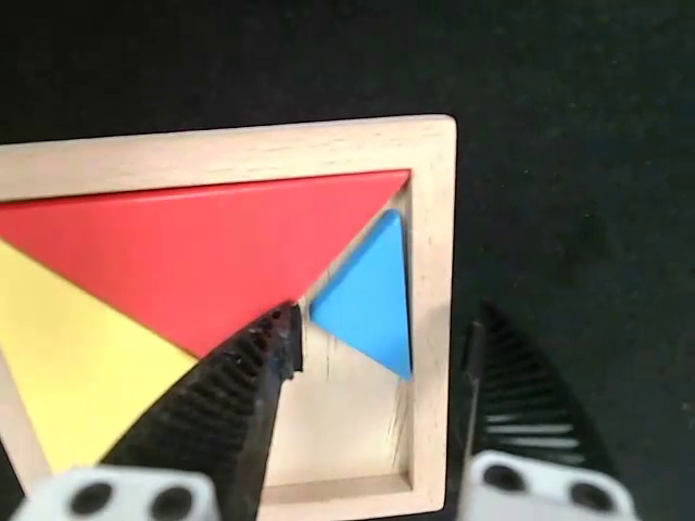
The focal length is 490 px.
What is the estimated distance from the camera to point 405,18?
111 millimetres

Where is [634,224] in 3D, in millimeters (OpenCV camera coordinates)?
(84, -8, 142)

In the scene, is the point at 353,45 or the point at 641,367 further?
the point at 641,367

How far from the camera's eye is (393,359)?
0.455ft

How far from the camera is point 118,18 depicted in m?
0.102

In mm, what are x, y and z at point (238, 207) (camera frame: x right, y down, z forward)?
(-25, -11, 118)

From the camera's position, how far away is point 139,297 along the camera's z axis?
0.124 meters

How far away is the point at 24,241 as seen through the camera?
11.3 cm

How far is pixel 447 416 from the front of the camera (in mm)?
162

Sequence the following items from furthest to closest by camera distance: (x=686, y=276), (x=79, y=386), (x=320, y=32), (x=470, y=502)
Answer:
(x=686, y=276) → (x=79, y=386) → (x=320, y=32) → (x=470, y=502)

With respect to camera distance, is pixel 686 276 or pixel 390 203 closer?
pixel 390 203

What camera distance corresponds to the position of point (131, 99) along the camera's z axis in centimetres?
10.9

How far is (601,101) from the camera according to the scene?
0.126m

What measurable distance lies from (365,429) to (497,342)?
0.210 feet

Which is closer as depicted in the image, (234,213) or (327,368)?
(234,213)

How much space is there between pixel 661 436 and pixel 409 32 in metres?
0.167

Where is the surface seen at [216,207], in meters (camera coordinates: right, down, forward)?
(-0.030, -0.011, 0.117)

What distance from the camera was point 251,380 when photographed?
0.100 metres

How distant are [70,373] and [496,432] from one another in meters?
0.107

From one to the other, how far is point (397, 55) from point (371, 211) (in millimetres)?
36

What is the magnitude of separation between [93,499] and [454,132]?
10.1 centimetres

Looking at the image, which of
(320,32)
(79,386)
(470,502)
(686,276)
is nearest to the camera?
(470,502)

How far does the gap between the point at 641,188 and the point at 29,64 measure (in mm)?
154
